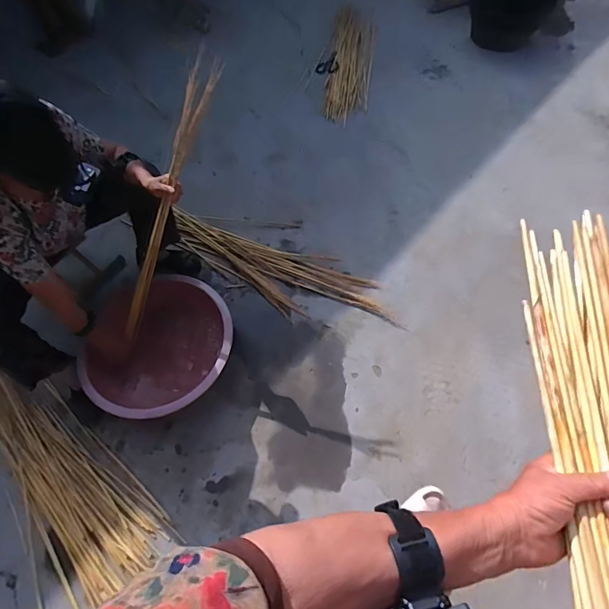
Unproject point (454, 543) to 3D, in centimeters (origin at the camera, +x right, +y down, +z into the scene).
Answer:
(11.6, 18.5, 31.3)

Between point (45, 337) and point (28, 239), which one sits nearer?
point (28, 239)

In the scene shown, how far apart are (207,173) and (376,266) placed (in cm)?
85.8

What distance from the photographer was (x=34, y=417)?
128.2cm

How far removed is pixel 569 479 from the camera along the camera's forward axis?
0.34 metres

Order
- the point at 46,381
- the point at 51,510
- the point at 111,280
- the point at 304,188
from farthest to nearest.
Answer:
the point at 304,188 → the point at 111,280 → the point at 46,381 → the point at 51,510

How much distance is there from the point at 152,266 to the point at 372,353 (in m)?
0.75

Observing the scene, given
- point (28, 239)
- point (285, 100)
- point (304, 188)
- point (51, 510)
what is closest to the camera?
point (28, 239)

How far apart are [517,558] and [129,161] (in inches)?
49.75

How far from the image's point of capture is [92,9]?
7.290ft

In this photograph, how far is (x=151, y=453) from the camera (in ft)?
4.08

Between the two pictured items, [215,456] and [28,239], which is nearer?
[28,239]

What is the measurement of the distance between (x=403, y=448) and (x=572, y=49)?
2.26m

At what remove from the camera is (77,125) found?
1069mm

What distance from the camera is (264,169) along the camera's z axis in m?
1.85

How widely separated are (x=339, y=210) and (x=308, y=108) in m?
0.71

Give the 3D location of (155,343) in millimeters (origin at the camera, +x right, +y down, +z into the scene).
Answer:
(-488, 126, 1323)

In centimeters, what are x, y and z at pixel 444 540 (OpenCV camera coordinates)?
(10.8, 18.2, 31.3)

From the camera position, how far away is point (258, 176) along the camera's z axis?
5.989 feet

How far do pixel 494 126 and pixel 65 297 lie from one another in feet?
6.19

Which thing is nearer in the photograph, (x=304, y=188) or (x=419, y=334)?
(x=419, y=334)

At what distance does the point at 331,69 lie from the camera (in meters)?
2.15

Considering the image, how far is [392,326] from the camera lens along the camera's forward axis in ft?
4.69
